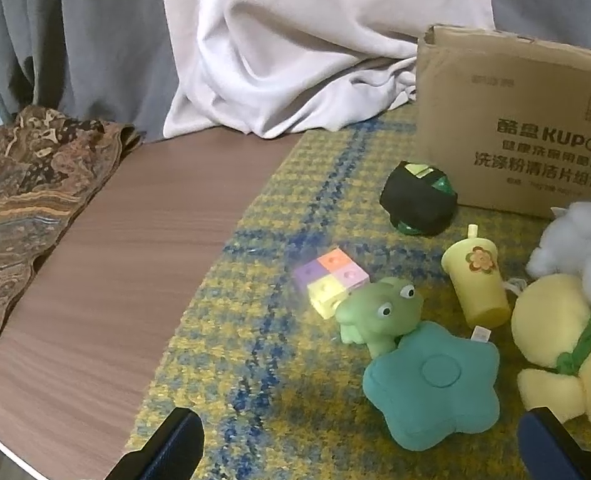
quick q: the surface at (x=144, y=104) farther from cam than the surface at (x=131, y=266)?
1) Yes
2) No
1)
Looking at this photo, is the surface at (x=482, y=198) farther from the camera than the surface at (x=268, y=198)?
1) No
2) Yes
1)
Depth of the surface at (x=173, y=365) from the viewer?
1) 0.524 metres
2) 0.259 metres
2)
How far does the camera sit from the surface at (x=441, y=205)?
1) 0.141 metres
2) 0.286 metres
2)
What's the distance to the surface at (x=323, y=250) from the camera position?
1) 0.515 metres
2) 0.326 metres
2)
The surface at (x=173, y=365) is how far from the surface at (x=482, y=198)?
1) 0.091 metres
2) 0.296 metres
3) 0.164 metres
2)
